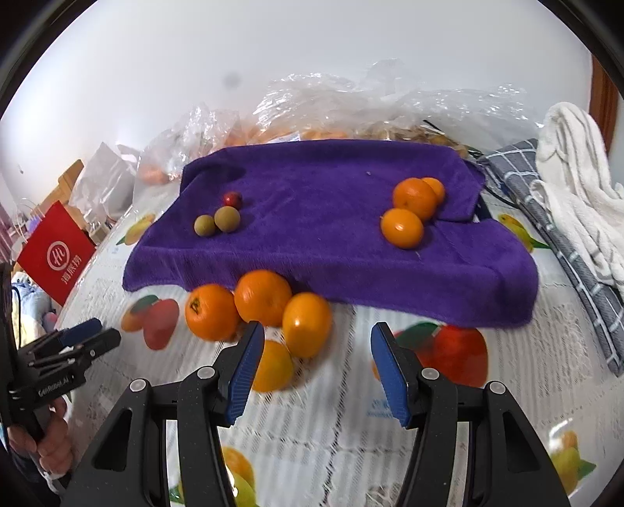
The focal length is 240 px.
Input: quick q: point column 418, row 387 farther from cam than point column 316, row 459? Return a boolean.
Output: false
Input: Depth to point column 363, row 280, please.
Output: 6.1 inches
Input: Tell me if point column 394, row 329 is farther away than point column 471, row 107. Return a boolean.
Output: false
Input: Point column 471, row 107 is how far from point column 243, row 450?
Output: 16.2 inches
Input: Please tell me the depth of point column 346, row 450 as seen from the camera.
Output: 4.2 inches
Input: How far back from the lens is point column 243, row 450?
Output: 4.4 inches
